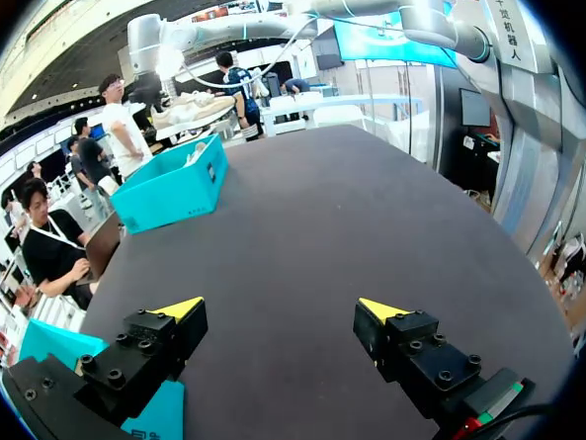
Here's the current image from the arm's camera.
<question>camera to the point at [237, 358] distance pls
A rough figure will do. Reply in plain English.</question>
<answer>Estimated at 22cm.</answer>
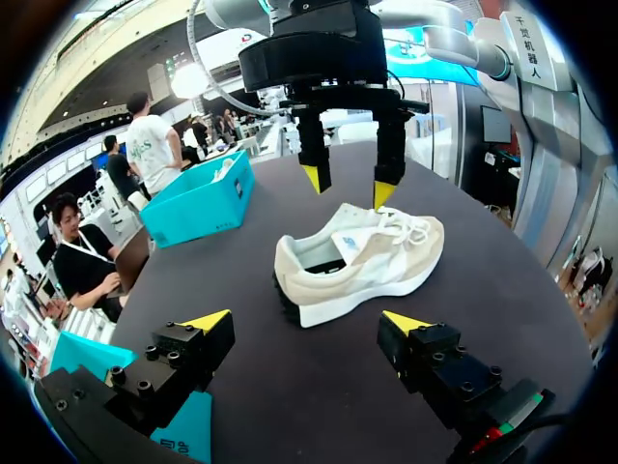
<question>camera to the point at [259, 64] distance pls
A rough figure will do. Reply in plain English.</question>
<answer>Estimated at 8cm.</answer>
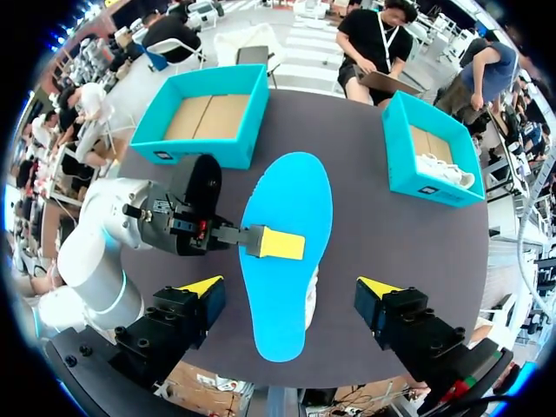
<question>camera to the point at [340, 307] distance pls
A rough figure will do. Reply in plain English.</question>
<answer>Estimated at 43cm.</answer>
